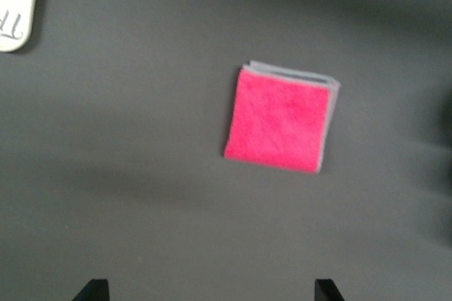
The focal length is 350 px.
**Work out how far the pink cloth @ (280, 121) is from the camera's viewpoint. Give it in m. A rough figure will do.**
About 0.43 m.

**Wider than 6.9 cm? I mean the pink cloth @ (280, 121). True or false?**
True.

